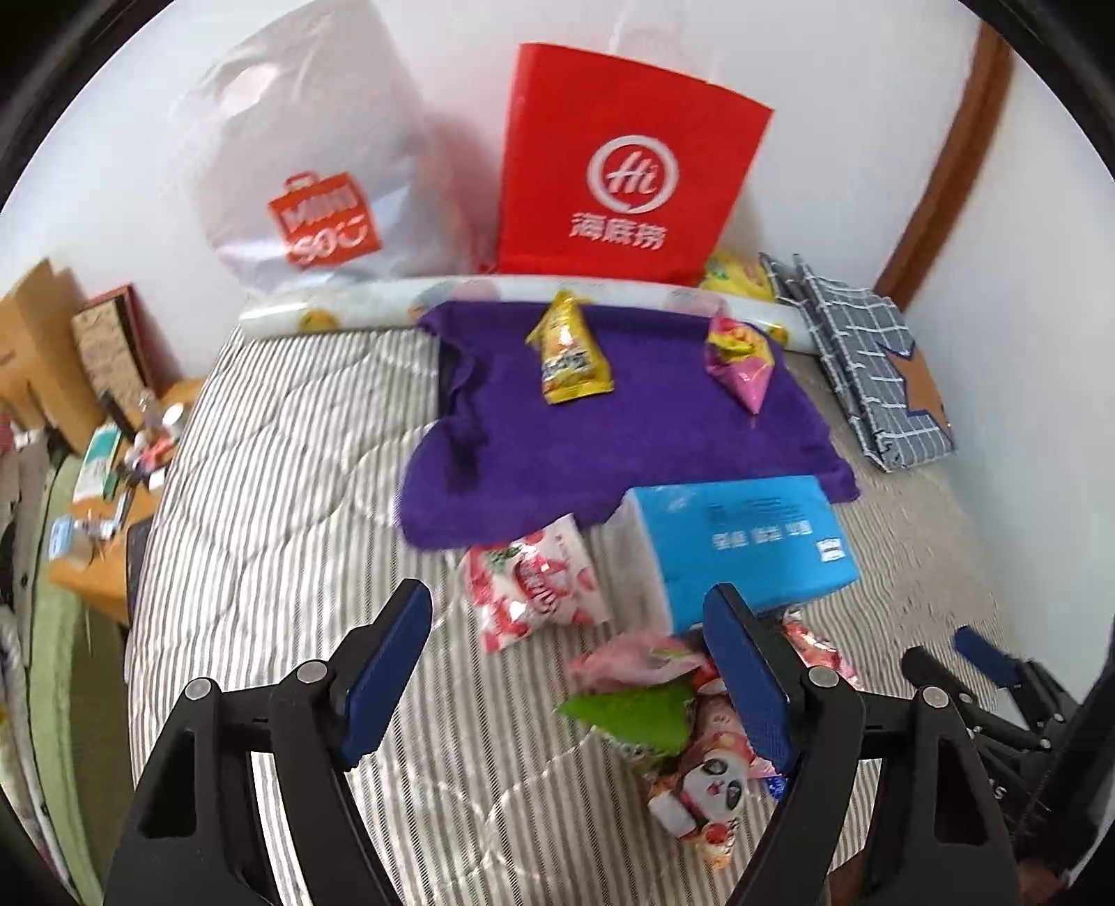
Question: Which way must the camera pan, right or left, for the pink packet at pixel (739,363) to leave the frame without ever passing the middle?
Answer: Left.

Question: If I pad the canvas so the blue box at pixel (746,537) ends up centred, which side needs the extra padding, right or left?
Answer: Right.

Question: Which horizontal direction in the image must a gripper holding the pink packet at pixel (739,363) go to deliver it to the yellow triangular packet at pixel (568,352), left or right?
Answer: Left.

